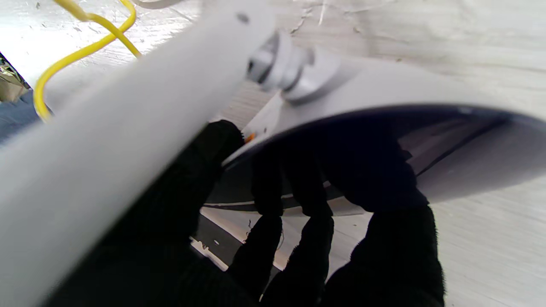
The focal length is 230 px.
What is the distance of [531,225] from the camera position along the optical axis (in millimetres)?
128

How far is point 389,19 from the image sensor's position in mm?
104

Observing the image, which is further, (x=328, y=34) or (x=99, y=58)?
(x=99, y=58)

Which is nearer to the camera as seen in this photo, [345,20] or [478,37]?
[478,37]

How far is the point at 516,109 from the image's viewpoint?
99mm

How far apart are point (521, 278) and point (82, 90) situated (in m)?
0.54

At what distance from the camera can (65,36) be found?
283mm

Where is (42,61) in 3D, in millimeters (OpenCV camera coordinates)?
(-383, -157, 380)

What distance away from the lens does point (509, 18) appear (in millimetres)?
84

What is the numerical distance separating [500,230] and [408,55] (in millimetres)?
124

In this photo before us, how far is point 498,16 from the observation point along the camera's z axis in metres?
0.09

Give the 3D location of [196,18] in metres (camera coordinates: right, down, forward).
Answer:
(-0.052, -0.096, 0.162)

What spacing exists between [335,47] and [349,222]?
0.514ft

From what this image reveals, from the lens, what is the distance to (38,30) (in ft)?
1.03

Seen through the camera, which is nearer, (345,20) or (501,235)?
(345,20)

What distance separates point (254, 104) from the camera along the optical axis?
0.605 feet

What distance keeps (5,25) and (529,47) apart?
62.7 centimetres
